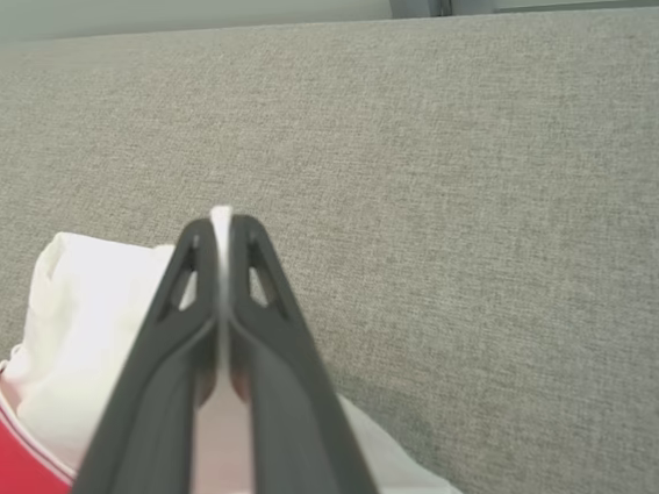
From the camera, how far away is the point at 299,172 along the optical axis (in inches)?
9.75

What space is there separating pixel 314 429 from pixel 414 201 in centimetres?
16.5

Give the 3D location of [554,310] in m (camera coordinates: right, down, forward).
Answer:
(0.068, 0.019, 0.198)

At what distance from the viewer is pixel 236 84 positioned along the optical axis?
28.7cm

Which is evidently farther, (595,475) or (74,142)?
(74,142)

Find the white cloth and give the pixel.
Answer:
(92, 320)

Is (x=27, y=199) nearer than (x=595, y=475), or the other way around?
(x=595, y=475)

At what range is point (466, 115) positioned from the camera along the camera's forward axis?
24.2 cm

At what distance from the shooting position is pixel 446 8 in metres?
0.610

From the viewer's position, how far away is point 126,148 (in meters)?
0.284

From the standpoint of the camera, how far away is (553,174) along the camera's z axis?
22.0 cm

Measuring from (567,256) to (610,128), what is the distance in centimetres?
5.4

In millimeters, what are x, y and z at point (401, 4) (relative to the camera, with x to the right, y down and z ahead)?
(73, -246, 586)

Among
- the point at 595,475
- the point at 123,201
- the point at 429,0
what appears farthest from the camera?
the point at 429,0

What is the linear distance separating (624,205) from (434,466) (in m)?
0.104

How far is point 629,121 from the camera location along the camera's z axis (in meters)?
0.224

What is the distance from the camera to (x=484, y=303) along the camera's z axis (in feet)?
0.670
